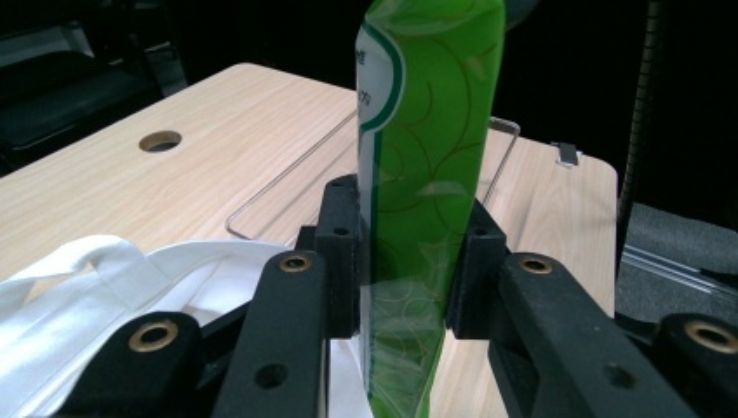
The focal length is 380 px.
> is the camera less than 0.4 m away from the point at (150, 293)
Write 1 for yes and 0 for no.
1
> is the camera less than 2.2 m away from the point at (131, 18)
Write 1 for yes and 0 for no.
1
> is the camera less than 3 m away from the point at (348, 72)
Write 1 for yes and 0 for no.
1
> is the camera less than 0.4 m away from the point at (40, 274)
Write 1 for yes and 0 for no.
1
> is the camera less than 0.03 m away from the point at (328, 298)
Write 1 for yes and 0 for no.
0
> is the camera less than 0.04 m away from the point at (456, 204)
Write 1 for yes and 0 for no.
0
